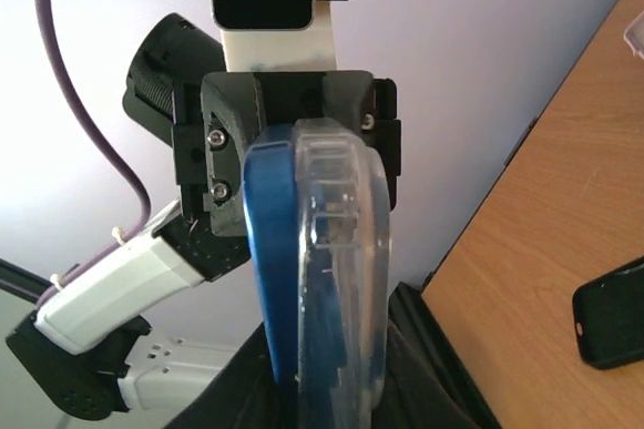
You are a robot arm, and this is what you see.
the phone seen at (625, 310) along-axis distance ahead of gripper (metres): 0.188
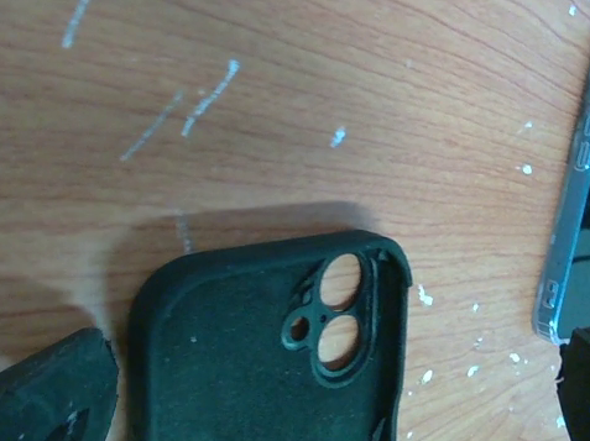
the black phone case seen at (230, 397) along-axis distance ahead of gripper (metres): 0.010
